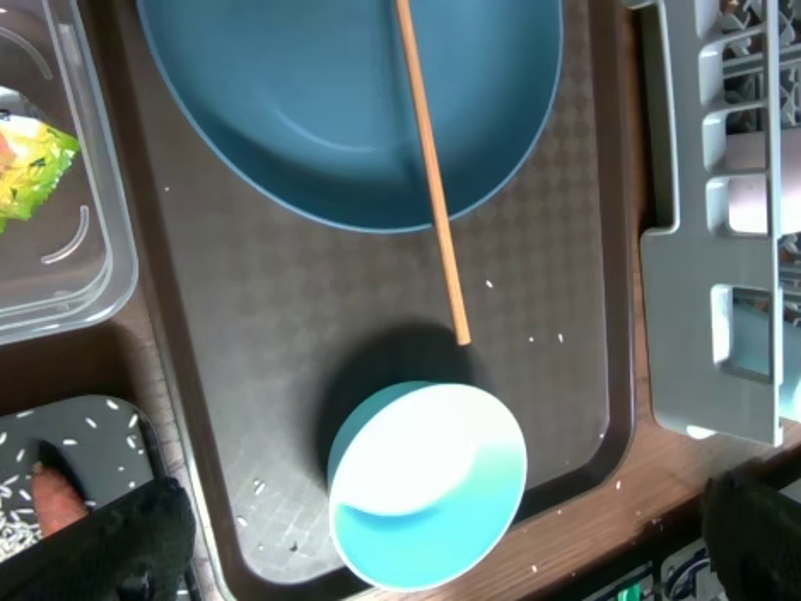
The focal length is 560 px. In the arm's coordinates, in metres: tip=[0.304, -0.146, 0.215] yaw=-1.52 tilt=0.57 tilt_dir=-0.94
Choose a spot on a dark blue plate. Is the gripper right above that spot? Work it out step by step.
Dark blue plate: at (286, 74)
Where the gripper would land: (240, 315)
Error right in the image: about 0.026 m
Error up in the image: about 0.121 m
Image right, in the arm's axes = (cos(yaw), sin(yaw)) = (cos(-1.52), sin(-1.52)) = (0.051, -0.999)
Image up, in the arm's axes = (-sin(yaw), cos(yaw)) = (0.999, 0.051)
Move = error right * image right + error up * image up = 0.026 * (0.051, -0.999) + 0.121 * (0.999, 0.051) = (0.122, -0.020) m
New position = tip + move = (0.304, -0.146) + (0.122, -0.020) = (0.426, -0.166) m
Length of the move = sqrt(0.122^2 + (-0.020)^2) = 0.124 m
Lined up (within 0.02 m)? 0.124 >= 0.02, so no
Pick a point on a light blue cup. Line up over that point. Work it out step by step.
Light blue cup: at (429, 444)
Where the gripper would land: (240, 315)
Error right in the image: about 0.107 m
Error up in the image: about -0.089 m
Image right, in the arm's axes = (cos(yaw), sin(yaw)) = (cos(-1.52), sin(-1.52)) = (0.051, -0.999)
Image up, in the arm's axes = (-sin(yaw), cos(yaw)) = (0.999, 0.051)
Move = error right * image right + error up * image up = 0.107 * (0.051, -0.999) + (-0.089) * (0.999, 0.051) = (-0.083, -0.111) m
New position = tip + move = (0.304, -0.146) + (-0.083, -0.111) = (0.221, -0.257) m
Length of the move = sqrt((-0.083)^2 + (-0.111)^2) = 0.139 m
Lined up before moving (within 0.02 m)? 0.139 >= 0.02, so no
